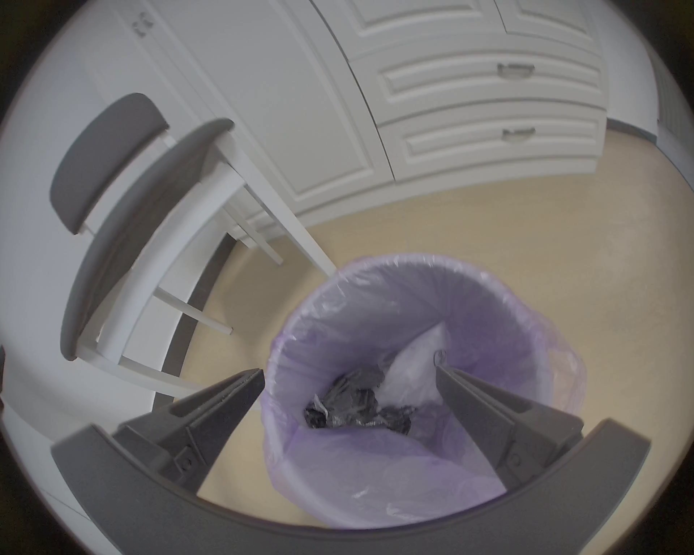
quick q: point (223,190) farther from cam than point (506,310)?
[A] No
[B] Yes
B

Depth reading at point (248,124)?
[A] 257 millimeters
[B] 413 millimeters
[C] 159 millimeters
B

the camera and point (356,335) more than 500 millimeters apart?
[A] Yes
[B] No
B

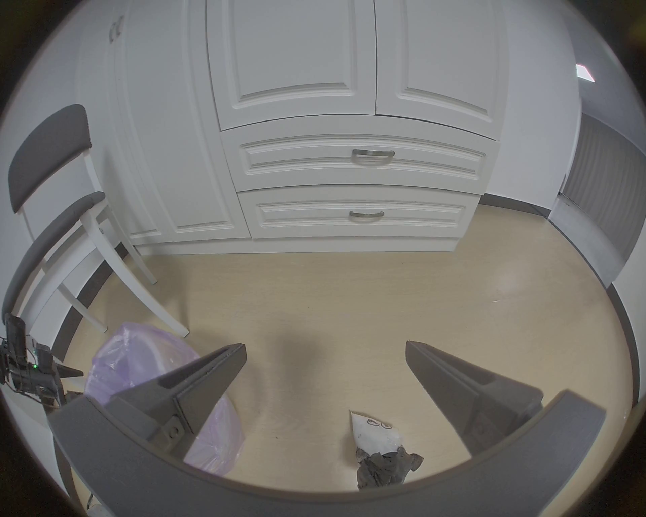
quick q: point (374,389) farther from cam than point (262,199)?
[A] Yes
[B] No
B

Depth reading at point (286,315)?
[A] 471 millimeters
[B] 750 millimeters
A

the camera and point (401,244) more than 940 millimeters apart?
[A] Yes
[B] No
B

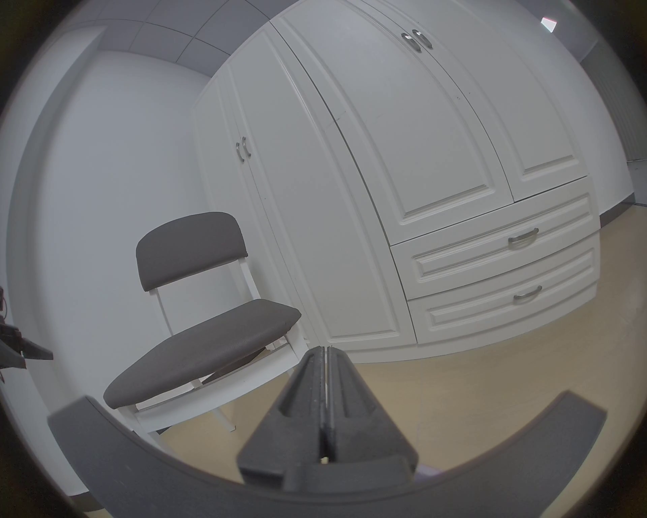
quick q: point (370,377) farther from cam than point (408,135)?
[A] No
[B] Yes
B

Depth reading at point (465,257)?
[A] 798 millimeters
[B] 410 millimeters
[C] 1554 millimeters
B

the camera and point (382,109) more than 200 millimeters apart?
[A] No
[B] Yes
B

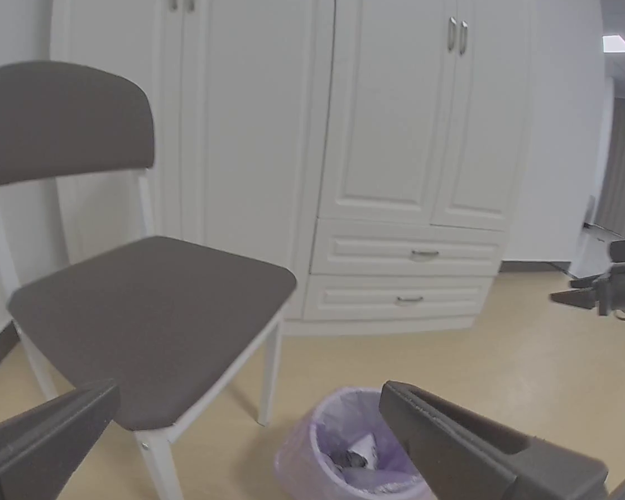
quick q: point (139,324) farther from cam than point (226,239)?
[A] Yes
[B] No
B

Depth reading at point (350,207)?
[A] 1818 millimeters
[B] 424 millimeters
[C] 878 millimeters
[D] 3767 millimeters
C

the camera and point (433,169) more than 2000 millimeters apart?
[A] No
[B] Yes
A

